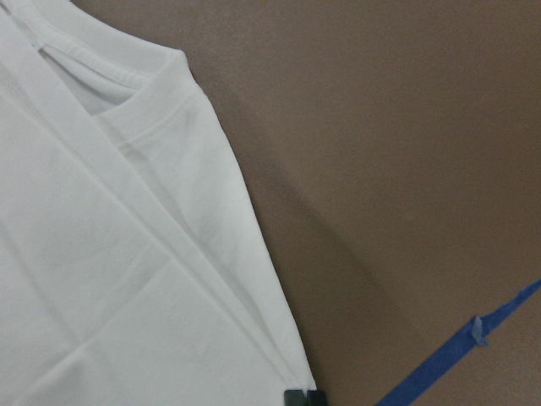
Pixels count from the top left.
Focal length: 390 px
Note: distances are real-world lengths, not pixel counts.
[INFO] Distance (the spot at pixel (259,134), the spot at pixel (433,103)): 0.09 m.
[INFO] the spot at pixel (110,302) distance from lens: 0.20 m.
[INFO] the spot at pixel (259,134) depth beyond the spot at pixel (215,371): 0.03 m.
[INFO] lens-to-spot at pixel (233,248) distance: 0.19 m.
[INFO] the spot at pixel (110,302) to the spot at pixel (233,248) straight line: 0.07 m.
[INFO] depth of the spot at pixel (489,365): 0.18 m.
